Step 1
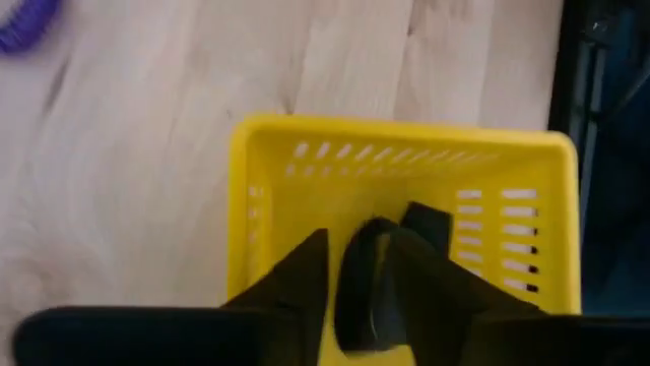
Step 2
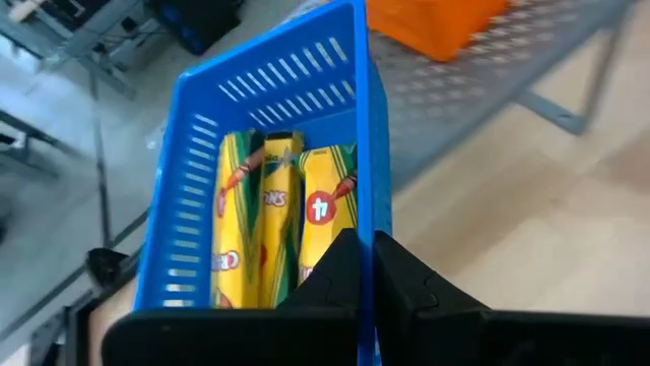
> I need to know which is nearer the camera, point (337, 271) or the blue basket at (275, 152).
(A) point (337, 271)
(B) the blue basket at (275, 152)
(A) point (337, 271)
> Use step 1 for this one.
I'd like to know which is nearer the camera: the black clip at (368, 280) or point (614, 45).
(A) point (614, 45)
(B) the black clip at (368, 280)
(B) the black clip at (368, 280)
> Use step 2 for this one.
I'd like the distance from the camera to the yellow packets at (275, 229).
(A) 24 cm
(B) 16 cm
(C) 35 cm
(B) 16 cm
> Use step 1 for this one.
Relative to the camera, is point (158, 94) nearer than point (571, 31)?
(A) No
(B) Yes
(B) Yes
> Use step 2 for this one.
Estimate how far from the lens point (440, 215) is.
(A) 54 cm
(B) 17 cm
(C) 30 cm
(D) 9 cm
(C) 30 cm
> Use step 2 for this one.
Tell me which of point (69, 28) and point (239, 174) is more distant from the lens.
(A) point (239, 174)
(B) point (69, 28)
(B) point (69, 28)
